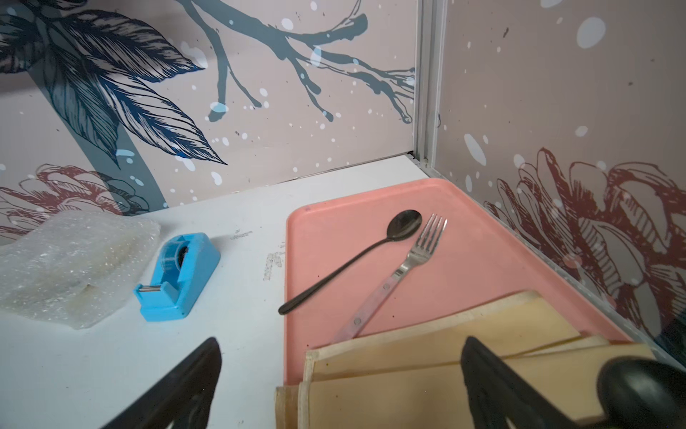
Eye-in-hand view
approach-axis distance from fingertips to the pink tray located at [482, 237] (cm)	19.5
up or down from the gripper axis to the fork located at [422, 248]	down
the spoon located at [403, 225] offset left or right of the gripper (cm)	right by 8.3
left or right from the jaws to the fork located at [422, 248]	right
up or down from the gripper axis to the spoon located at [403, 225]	down
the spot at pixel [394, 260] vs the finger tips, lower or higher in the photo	higher
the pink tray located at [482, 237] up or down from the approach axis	down
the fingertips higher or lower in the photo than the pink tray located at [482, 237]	lower
